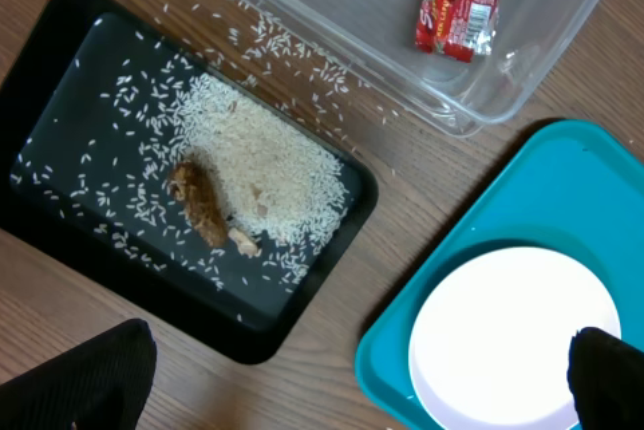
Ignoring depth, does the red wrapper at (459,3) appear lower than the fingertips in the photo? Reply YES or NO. NO.
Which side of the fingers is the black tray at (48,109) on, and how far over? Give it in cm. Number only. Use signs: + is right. -25.0
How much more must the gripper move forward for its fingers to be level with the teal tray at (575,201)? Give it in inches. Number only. 10.4
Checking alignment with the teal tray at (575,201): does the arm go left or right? right
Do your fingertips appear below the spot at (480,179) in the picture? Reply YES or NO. YES.
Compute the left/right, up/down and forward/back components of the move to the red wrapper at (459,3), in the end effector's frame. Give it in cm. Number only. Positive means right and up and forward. [7.0, 5.6, 27.9]
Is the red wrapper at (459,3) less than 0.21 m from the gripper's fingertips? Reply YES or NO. NO.
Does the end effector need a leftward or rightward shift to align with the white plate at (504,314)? right
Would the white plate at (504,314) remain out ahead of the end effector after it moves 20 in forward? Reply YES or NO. NO.
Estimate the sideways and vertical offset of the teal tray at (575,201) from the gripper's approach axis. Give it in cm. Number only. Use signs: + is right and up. [18.3, -10.3]
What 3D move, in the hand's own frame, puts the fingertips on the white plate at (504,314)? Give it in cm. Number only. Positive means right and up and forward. [12.3, -19.7, 22.9]
